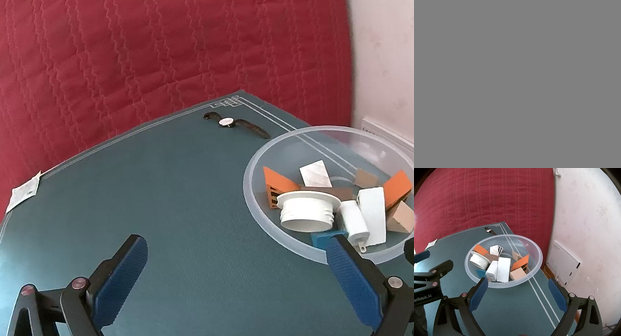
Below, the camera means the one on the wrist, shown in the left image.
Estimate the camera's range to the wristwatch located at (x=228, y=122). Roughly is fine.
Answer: 43 cm.
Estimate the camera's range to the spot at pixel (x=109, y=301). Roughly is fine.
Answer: 7 cm.
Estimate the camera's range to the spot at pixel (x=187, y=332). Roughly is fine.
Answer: 15 cm.
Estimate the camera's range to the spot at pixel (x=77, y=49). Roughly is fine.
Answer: 43 cm.
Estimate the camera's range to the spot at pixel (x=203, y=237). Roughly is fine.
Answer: 24 cm.
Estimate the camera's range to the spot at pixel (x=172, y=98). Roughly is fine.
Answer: 57 cm.
